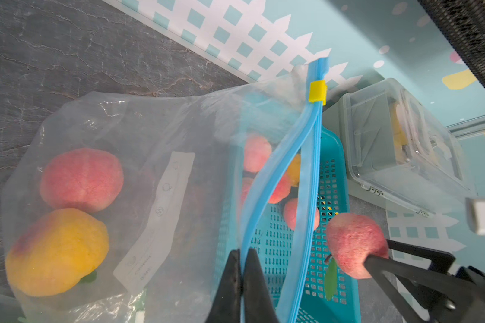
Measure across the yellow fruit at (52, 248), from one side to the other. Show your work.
Actual size: about 7.8 cm
Edge pixels: (31, 225), (79, 279)
Size in the image = sqrt((79 - 31)^2 + (279 - 225)^2) = 72 px
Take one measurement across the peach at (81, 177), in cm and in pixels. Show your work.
Actual size: about 7.4 cm
Edge pixels: (78, 208), (85, 148)
Size in the image = sqrt((85 - 78)^2 + (208 - 148)^2) = 60 px
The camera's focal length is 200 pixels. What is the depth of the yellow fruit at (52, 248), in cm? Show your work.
Distance from the camera = focal length * actual size / size in the image = 200 * 7.8 / 72 = 21.7 cm
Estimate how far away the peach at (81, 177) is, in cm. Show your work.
Distance from the camera = focal length * actual size / size in the image = 200 * 7.4 / 60 = 24.7 cm
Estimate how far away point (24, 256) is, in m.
0.206
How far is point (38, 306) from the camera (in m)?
0.214
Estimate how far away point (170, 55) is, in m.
0.406
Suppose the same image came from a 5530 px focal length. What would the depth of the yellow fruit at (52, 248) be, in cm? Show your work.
Distance from the camera = focal length * actual size / size in the image = 5530 * 7.8 / 72 = 599.1 cm
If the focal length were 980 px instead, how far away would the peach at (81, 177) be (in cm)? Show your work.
Distance from the camera = focal length * actual size / size in the image = 980 * 7.4 / 60 = 120.9 cm
